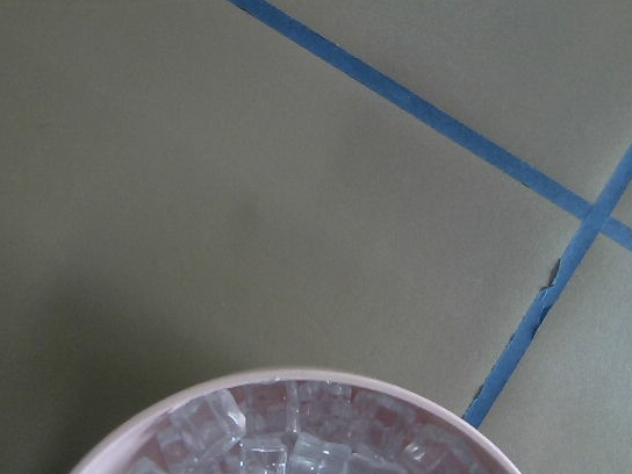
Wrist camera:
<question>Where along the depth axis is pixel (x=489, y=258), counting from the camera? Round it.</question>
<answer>~11 inches</answer>
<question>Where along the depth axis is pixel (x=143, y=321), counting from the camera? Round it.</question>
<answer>~11 inches</answer>
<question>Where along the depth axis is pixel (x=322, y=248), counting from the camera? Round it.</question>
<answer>~11 inches</answer>
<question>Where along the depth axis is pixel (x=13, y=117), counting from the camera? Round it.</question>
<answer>~11 inches</answer>
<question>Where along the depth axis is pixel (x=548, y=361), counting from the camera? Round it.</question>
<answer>~11 inches</answer>
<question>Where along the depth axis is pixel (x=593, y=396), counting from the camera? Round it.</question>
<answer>~12 inches</answer>
